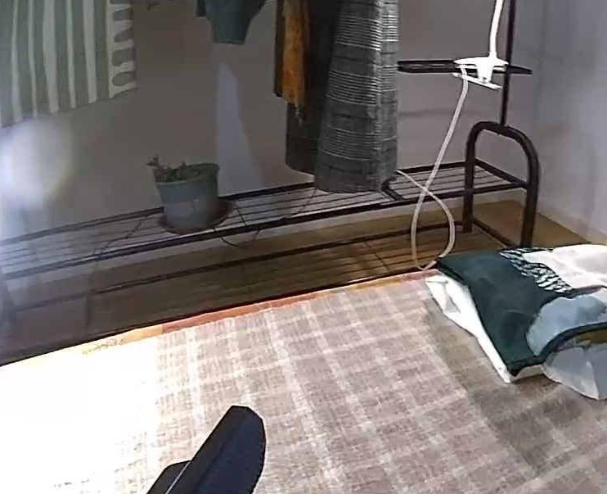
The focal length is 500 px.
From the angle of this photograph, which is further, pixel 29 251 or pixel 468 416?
pixel 29 251

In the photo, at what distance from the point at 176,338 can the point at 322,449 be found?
0.811 feet

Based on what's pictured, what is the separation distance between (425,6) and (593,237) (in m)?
0.926

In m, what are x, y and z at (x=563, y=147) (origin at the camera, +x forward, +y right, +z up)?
(1.517, 0.856, 0.350)

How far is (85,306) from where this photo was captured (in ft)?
4.063

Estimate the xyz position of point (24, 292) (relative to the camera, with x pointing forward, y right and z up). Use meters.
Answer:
(1.334, -0.848, -0.115)

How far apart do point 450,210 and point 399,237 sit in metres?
0.260

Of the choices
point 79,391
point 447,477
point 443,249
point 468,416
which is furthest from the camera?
point 443,249

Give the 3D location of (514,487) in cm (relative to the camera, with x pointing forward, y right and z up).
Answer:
(32.4, 15.1, -18.2)

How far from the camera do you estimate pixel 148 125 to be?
139.2cm

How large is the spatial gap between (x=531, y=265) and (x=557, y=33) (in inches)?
50.46

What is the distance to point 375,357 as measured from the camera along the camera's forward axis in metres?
0.494

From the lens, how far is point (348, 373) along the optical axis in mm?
479

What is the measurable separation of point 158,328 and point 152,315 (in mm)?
620

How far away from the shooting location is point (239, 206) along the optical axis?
123.7 cm

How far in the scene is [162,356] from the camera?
537 mm

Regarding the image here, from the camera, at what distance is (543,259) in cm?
55.6

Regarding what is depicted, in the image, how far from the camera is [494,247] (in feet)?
4.479

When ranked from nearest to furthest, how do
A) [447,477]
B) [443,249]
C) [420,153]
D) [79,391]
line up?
1. [447,477]
2. [79,391]
3. [443,249]
4. [420,153]

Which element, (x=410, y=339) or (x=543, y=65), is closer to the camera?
(x=410, y=339)

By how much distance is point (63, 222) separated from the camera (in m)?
1.411

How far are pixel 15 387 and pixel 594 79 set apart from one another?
5.250 ft

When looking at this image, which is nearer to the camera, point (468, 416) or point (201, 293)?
point (468, 416)
